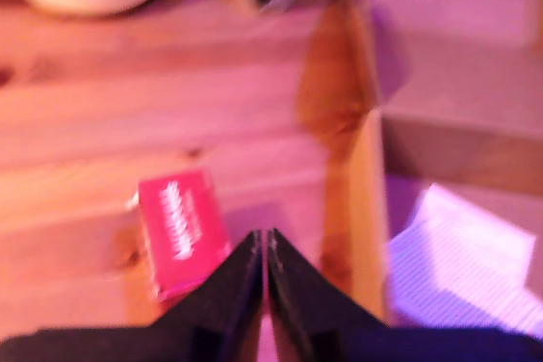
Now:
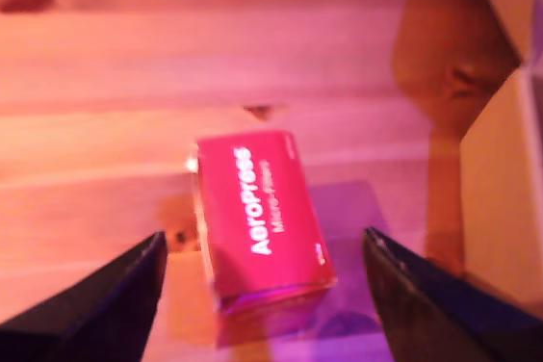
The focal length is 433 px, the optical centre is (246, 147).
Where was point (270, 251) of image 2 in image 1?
[193, 254]
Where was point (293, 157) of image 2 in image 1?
[208, 187]
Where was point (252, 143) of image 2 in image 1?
[180, 180]
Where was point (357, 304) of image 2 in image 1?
hidden
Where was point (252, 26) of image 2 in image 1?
[183, 85]
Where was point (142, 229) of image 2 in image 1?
[103, 254]
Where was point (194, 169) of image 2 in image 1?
[138, 204]
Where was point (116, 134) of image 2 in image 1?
[74, 183]
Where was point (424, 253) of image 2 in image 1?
[320, 251]
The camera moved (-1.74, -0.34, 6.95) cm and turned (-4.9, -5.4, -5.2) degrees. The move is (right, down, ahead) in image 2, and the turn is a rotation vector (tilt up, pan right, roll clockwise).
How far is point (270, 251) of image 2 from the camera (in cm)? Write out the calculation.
Same point in image 1: (193, 254)
Lens distortion: small
With the camera's turn undone = (193, 254) rotated by (4.9, 5.4, 5.2) degrees = (227, 212)
Disparity in x = 227 − 270 = -43 px
Pixels from centre = 227 − 246 = -19 px
Depth = (focal length × move right − pixels from centre × move ahead) / disparity = (433 × (-1.74) − (-19) × 6.95) / (-43) = (-753.42 − (-132.05)) / (-43) = -621.37 / (-43) = 14.5 cm
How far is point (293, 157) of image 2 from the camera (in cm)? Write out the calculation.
Same point in image 1: (208, 187)
Lens distortion: small
With the camera's turn undone = (208, 187) rotated by (4.9, 5.4, 5.2) degrees = (247, 148)
Disparity in x = 247 − 293 = -46 px
Pixels from centre = 247 − 246 = 1 px
Depth = (focal length × move right − pixels from centre × move ahead) / disparity = (433 × (-1.74) − 1 × 6.95) / (-46) = (-753.42 − 6.95) / (-46) = -760.37 / (-46) = 16.5 cm
